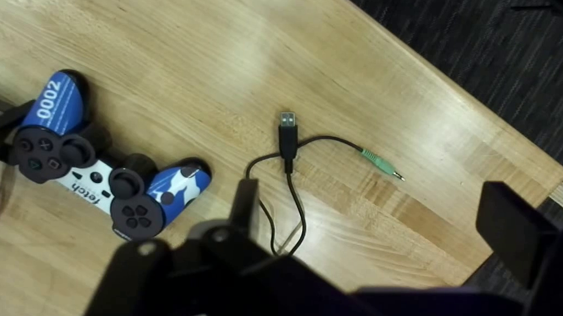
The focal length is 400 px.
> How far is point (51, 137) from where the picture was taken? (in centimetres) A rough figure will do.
approximately 32 cm
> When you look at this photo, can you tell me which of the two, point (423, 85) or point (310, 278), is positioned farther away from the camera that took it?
point (423, 85)
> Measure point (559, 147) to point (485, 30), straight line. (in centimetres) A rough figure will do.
approximately 52 cm
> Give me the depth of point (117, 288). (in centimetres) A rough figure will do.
approximately 9 cm
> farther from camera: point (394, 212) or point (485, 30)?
point (485, 30)
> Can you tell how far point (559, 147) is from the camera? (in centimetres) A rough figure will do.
approximately 139 cm
